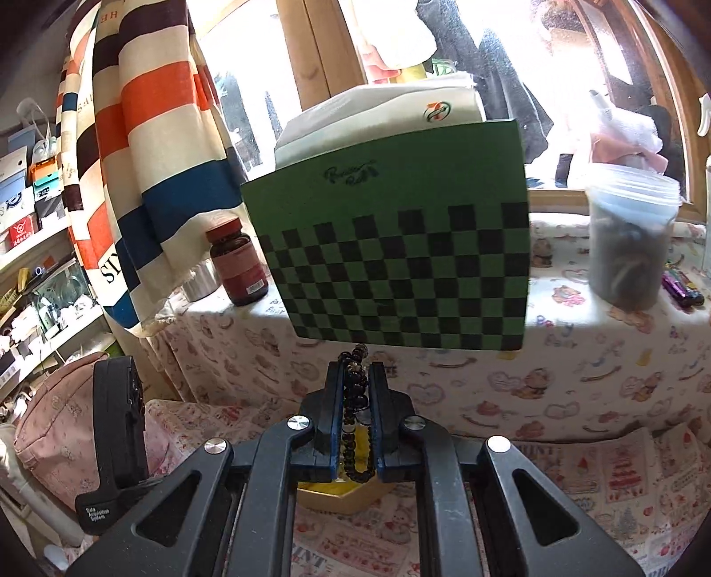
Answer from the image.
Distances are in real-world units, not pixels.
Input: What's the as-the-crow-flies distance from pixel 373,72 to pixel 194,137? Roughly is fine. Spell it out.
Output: Forty-five centimetres.
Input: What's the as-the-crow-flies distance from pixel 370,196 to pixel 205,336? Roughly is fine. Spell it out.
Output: Thirty-four centimetres.
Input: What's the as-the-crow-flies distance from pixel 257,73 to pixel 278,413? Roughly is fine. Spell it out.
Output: Eighty-seven centimetres.
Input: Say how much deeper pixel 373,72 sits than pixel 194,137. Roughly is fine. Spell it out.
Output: Twenty-two centimetres.
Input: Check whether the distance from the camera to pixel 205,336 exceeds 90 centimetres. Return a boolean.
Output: False
